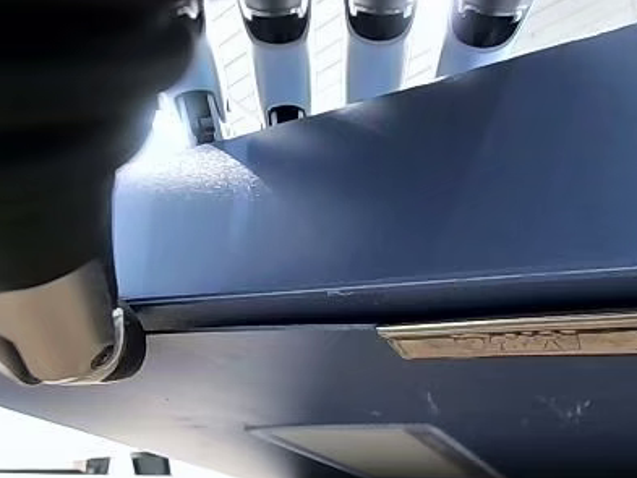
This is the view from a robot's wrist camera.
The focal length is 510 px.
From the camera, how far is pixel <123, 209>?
0.115 m
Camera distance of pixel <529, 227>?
0.084 m
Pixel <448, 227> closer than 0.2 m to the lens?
Yes
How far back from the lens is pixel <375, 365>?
0.107 m
